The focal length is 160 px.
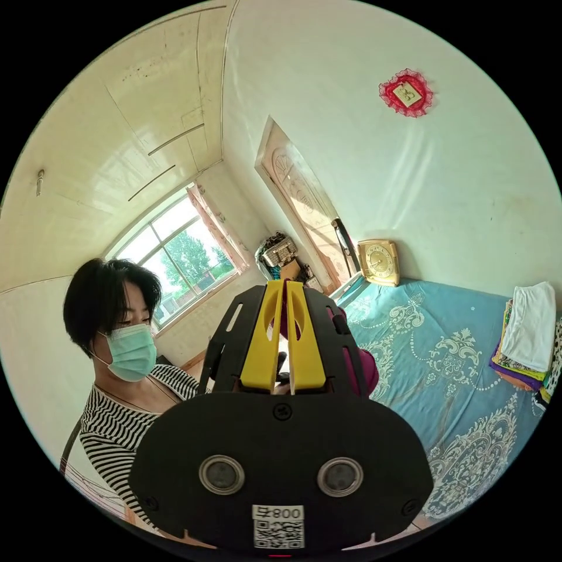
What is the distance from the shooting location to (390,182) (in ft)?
2.082

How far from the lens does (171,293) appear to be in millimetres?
2729

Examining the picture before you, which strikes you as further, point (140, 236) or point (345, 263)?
point (140, 236)

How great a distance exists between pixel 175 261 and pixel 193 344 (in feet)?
5.244

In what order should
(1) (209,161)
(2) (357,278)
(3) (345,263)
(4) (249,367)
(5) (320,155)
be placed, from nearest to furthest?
(4) (249,367) < (5) (320,155) < (2) (357,278) < (3) (345,263) < (1) (209,161)

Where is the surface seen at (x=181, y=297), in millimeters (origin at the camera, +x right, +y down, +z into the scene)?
(-1919, 211, 2779)

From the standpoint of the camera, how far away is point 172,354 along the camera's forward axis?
265.6 centimetres

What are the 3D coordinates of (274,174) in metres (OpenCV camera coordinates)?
(-0.093, -1.309, 1.682)

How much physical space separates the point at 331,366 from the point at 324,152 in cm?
123.6

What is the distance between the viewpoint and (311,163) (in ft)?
3.342

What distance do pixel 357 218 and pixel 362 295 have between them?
0.543 m

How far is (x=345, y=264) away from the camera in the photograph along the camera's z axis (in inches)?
64.24

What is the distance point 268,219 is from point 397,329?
7.833 ft

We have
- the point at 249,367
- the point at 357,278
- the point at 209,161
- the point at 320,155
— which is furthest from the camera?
the point at 209,161

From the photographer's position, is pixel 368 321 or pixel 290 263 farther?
pixel 290 263

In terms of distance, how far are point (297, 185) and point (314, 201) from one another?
0.265 m

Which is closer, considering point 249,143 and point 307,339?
point 307,339

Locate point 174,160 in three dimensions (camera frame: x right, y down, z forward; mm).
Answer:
(-1650, -1918, 1738)

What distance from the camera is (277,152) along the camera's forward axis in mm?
1323

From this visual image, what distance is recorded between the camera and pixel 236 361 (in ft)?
0.213

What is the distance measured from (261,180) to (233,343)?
2.272 m

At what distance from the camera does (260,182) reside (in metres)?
1.918

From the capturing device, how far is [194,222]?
2684 mm
